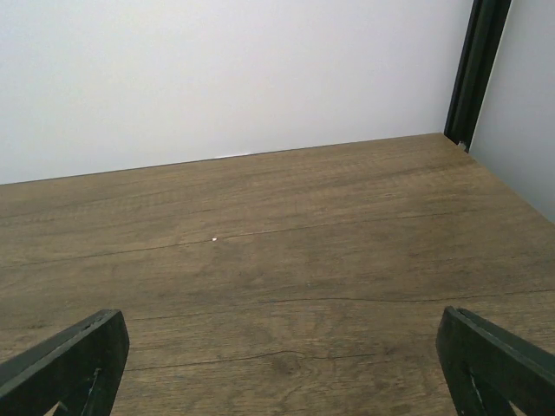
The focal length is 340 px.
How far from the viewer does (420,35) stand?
0.420 m

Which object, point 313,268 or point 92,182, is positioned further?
point 92,182

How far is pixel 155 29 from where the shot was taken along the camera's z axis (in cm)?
38.5

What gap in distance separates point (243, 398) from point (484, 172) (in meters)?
0.348

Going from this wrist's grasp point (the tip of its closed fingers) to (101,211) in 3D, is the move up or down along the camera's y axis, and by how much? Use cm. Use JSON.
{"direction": "up", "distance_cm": 3.0}

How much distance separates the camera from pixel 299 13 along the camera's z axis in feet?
1.282

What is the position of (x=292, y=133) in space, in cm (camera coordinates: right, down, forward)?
(2.4, -10.5, 48.1)

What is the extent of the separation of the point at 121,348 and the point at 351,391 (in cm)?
15.0

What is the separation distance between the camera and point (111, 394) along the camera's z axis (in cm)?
8.7

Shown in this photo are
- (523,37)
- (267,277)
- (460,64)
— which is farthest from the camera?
(460,64)

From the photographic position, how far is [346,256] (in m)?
0.286

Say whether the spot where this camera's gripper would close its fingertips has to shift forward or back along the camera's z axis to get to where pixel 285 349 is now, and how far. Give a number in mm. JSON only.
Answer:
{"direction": "forward", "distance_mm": 125}

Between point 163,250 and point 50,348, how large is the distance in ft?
0.813

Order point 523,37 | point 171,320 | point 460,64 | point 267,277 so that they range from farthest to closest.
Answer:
1. point 460,64
2. point 523,37
3. point 267,277
4. point 171,320

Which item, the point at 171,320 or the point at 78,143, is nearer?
the point at 171,320

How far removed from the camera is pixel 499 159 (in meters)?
0.431

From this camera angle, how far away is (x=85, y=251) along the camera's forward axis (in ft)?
1.048

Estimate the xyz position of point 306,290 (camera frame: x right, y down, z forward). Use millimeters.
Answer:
(24, 63, 259)

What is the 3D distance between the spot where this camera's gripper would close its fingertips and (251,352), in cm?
14.1

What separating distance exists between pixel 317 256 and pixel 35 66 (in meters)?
0.395

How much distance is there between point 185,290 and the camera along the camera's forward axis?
26.9 cm

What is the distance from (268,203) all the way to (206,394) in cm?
20.1

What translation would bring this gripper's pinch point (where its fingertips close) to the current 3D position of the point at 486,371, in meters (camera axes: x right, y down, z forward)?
(0.045, 0.001, -0.022)

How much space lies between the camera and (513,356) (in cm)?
6.6

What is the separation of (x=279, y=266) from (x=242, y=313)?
0.053m

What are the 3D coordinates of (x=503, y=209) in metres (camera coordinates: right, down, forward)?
(0.218, 0.001, 0.321)

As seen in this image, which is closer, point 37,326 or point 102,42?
point 37,326
